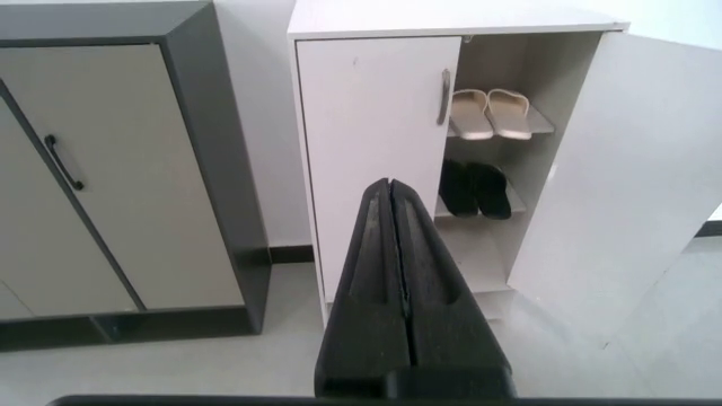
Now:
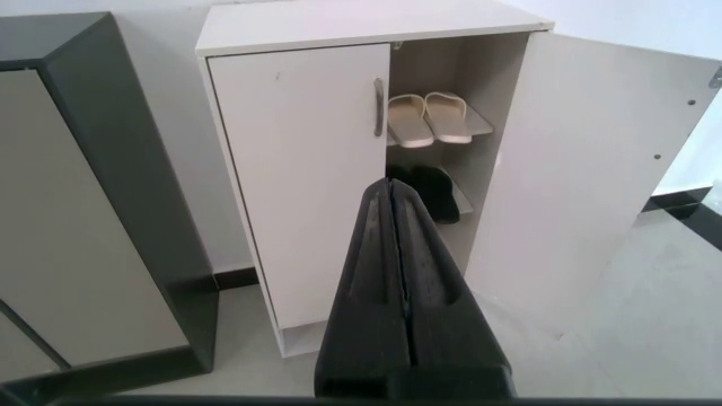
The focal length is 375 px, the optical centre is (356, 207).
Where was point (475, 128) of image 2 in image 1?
[536, 126]
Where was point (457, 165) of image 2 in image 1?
[513, 163]
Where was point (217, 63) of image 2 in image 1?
[304, 46]
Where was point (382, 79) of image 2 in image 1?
[450, 70]
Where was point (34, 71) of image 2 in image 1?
[157, 46]
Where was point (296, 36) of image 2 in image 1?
[375, 26]
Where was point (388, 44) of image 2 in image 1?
[460, 37]
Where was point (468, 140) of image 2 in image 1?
[528, 137]
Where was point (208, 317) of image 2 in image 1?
[262, 285]
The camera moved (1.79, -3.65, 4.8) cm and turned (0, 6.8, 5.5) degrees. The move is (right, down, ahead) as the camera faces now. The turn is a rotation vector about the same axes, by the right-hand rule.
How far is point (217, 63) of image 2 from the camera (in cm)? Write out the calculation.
In image 1: (304, 46)
Lens distortion: small
Without the rotation = (304, 46) rotated by (0, -6.8, -5.5) degrees = (242, 50)
Disparity in x = 242 − 217 = 25 px
Pixels from centre = 242 − 356 = -114 px
Depth = (focal length × move right − pixels from centre × move ahead) ÷ disparity = (375 × 1.79 − (-114) × 4.8) ÷ 25 = (671.25 − (-547.2)) ÷ 25 = 1218.45 ÷ 25 = 48.7 cm
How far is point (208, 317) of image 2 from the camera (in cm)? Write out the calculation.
In image 1: (262, 285)
Lens distortion: small
Without the rotation = (262, 285) rotated by (0, -6.8, -5.5) degrees = (221, 299)
Disparity in y = 299 − 317 = -18 px
Pixels from centre = 299 − 207 = 92 px
Depth = (focal length × move down − pixels from centre × move ahead) ÷ disparity = (375 × (-3.65) − 92 × 4.8) ÷ (-18) = (-1368.75 − 441.6) ÷ (-18) = -1810.35 ÷ (-18) = 100.6 cm
